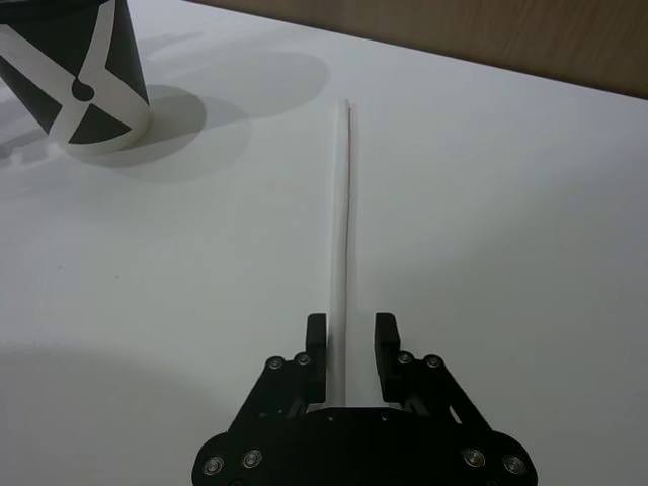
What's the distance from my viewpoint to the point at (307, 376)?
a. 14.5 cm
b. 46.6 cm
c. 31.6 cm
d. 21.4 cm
a
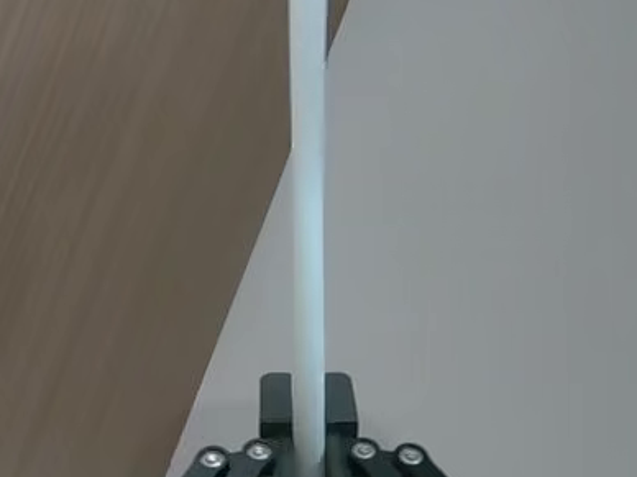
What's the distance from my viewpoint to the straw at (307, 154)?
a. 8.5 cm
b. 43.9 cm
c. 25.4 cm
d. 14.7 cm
d
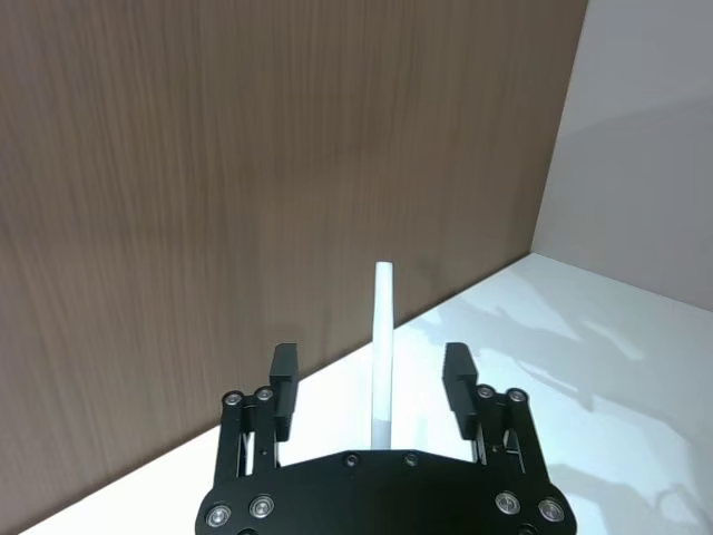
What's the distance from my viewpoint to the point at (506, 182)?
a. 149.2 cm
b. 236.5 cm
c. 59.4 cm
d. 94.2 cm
c
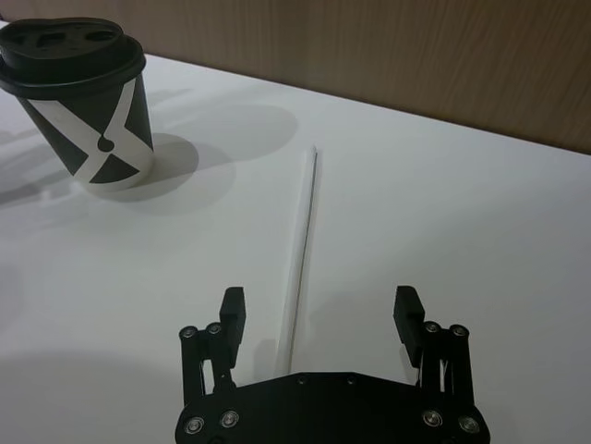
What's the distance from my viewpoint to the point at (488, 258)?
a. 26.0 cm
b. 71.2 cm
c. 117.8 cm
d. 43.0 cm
a
